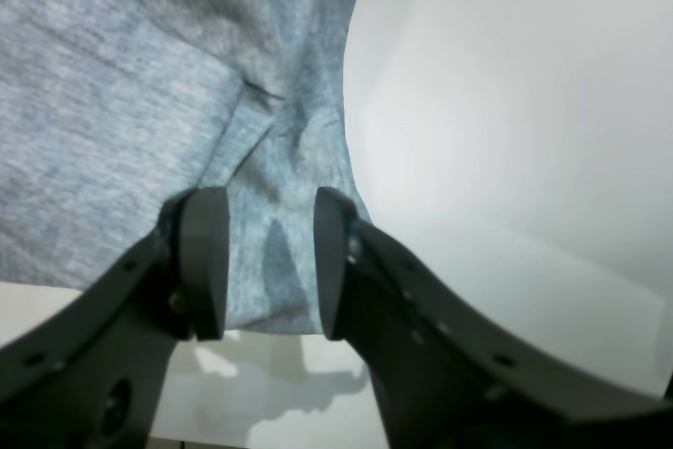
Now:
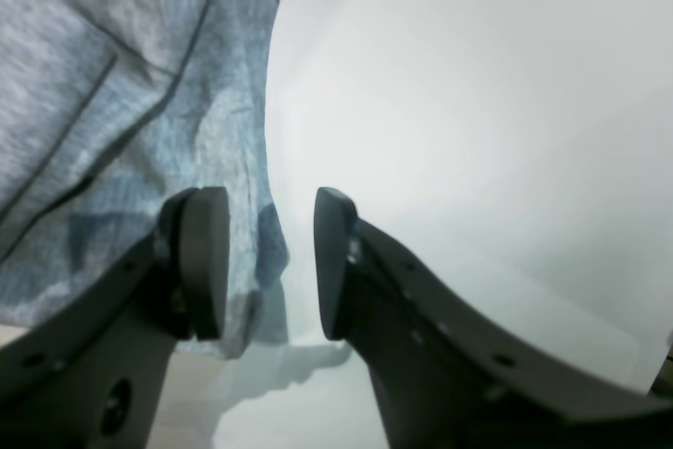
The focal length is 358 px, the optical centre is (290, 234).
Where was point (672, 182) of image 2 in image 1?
[656, 130]
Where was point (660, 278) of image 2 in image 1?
[666, 231]
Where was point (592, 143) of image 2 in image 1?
[560, 98]
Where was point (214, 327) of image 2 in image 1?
on the gripper
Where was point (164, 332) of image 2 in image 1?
on the gripper
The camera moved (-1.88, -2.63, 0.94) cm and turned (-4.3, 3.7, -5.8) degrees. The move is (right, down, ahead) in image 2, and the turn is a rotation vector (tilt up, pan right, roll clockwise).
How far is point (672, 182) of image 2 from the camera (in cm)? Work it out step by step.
Same point in image 1: (656, 130)
Lens distortion: too large to triangulate
Depth by eye ≈ 21.9 cm
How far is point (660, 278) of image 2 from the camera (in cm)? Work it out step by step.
Same point in image 1: (666, 231)
Lens distortion: too large to triangulate
Depth by eye ≈ 24.3 cm
